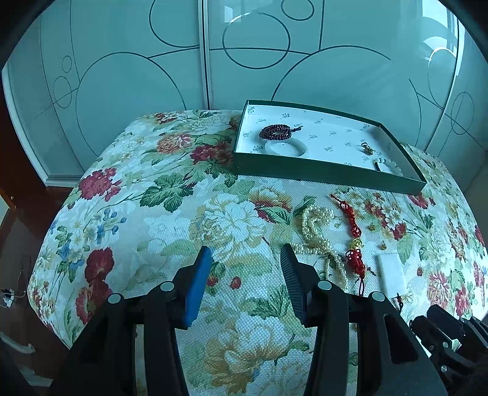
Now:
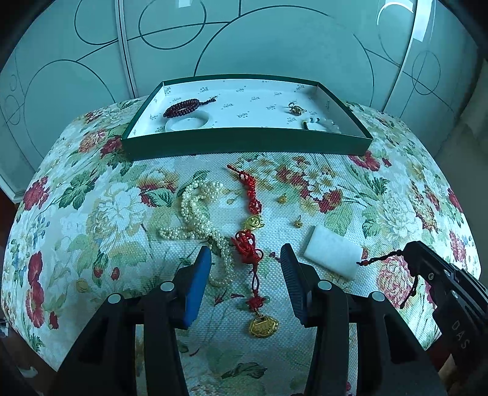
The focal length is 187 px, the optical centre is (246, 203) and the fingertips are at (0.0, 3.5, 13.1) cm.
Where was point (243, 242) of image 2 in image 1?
[354, 259]
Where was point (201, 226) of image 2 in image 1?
[327, 244]
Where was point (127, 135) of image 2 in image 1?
[235, 149]
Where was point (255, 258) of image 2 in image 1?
[363, 271]
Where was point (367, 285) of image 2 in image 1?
[422, 295]
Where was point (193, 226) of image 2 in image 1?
[317, 244]
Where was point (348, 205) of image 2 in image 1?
[410, 235]
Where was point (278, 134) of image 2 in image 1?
[365, 174]
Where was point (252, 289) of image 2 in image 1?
[357, 294]
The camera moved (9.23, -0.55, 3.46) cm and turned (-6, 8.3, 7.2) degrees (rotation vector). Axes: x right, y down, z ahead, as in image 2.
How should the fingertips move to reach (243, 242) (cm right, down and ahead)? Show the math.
Match in image 1: (354, 259)
Lens distortion: too large to triangulate
Depth by eye: about 14.1 cm
Right of the camera = (x - centre x) * depth / focal length = (243 - 246) * 14.1 / 187 = -0.2 cm
Down from the camera = (y - centre y) * depth / focal length = (242 - 203) * 14.1 / 187 = 2.9 cm
Offset = (right, down, depth) - fingertips = (-0.2, 2.9, 14.1) - (0.0, 3.5, 13.1) = (-0.2, -0.6, 1.0) cm
Between the fingers? maybe
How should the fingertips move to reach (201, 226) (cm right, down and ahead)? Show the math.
Match in image 1: (327, 244)
Lens distortion: too large to triangulate
Depth by eye: about 14.5 cm
Right of the camera = (x - centre x) * depth / focal length = (201 - 246) * 14.5 / 187 = -3.5 cm
Down from the camera = (y - centre y) * depth / focal length = (226 - 203) * 14.5 / 187 = 1.8 cm
Offset = (right, down, depth) - fingertips = (-3.5, 1.8, 14.5) - (0.0, 3.5, 13.1) = (-3.5, -1.7, 1.4) cm
Between the fingers? no
